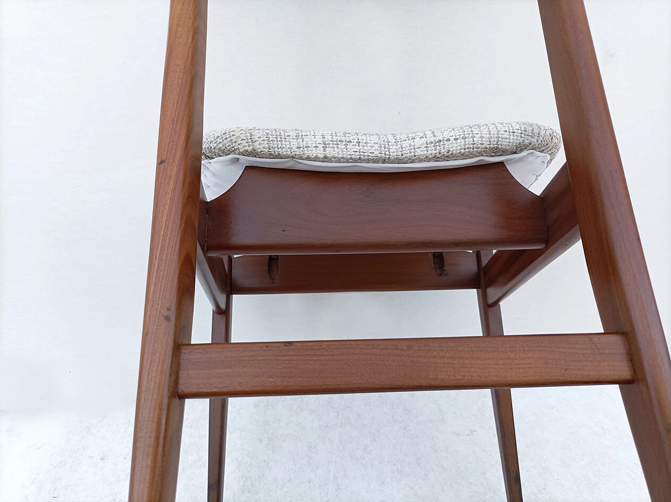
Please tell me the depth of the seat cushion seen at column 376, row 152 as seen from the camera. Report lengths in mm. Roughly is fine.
Roughly 669mm from the viewpoint.
